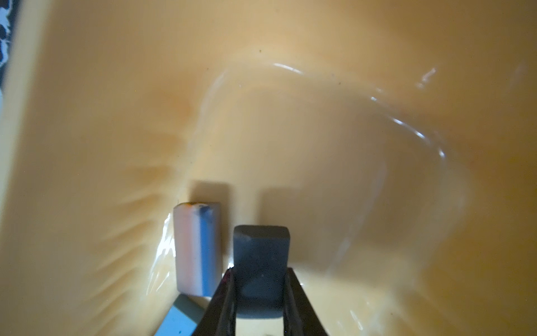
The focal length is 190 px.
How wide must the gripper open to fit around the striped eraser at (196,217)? 2.2 centimetres
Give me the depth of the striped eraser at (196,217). 9.2 centimetres
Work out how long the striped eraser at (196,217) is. 4.5 centimetres
